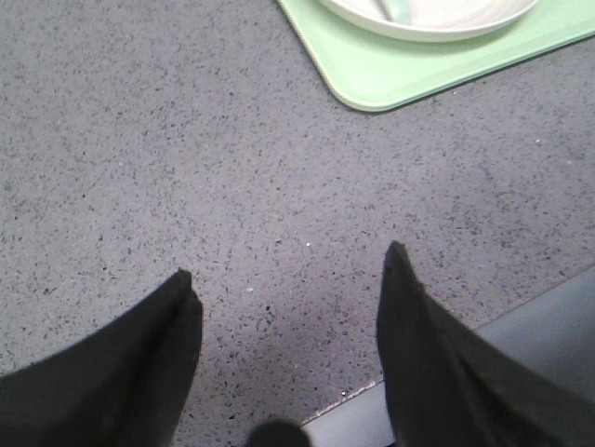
In the real scene, the spot at 575,108 and the spot at 231,345 are separated by 30.7 cm, point to point.
From where the picture was taken, the spot at 342,32 is about 37.3 cm away.
The real-world distance between the spot at 319,375 and the spot at 574,234 is approximately 19.2 cm.
The range from the camera to the spot at 231,345 is 26.1 cm.
From the viewpoint of this photo, the spot at 319,375 is 25.5 cm away.
In the comparison between the spot at 375,378 and the spot at 574,234, the closer to the camera is the spot at 375,378.
The spot at 397,20 has a depth from the camera of 36.5 cm.
The camera is separated from the spot at 575,108 by 35.2 cm.
